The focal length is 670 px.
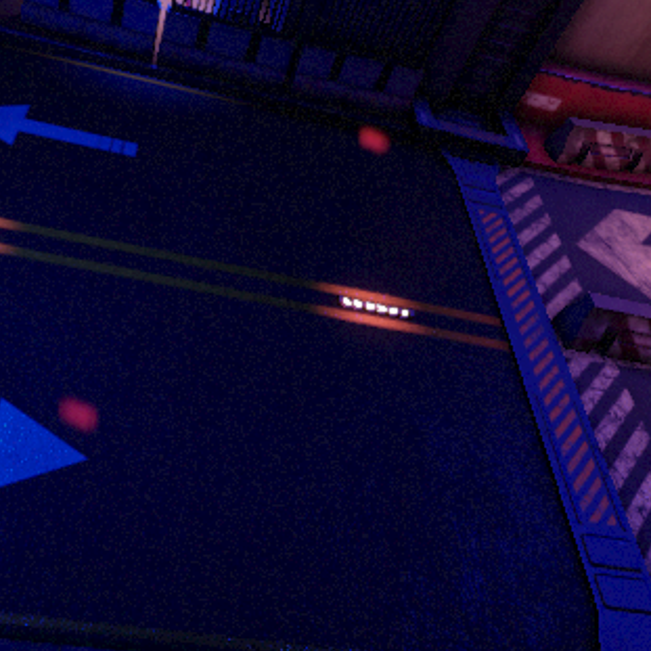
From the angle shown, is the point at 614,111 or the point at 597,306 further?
the point at 614,111

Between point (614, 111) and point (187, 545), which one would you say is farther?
point (614, 111)

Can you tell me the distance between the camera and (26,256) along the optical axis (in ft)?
28.0

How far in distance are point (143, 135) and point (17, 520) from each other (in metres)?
6.82

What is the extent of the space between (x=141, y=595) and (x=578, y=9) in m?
14.0

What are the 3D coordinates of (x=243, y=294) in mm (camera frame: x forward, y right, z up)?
(9497, -1202, 482)

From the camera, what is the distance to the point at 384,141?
13391mm

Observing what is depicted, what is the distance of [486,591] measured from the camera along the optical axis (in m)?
8.03

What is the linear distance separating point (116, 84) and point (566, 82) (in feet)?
32.0

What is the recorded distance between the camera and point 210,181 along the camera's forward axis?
10798 millimetres

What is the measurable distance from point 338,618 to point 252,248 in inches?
206

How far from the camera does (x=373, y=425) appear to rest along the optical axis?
8.87m

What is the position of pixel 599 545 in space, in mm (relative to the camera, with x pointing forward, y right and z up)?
(8894, 3242, -2591)

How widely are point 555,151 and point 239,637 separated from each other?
12.0m

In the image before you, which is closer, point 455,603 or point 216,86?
point 455,603

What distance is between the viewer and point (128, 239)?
936 centimetres

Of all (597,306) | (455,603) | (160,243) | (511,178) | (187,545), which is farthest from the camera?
(511,178)

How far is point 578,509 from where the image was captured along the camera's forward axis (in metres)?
9.12

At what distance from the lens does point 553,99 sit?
1528 cm

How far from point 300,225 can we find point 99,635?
6.64 metres

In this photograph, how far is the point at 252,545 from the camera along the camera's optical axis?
288 inches

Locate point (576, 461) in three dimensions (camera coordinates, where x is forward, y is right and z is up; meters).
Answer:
(9.63, 3.27, -1.74)

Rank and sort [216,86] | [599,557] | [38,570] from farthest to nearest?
[216,86], [599,557], [38,570]
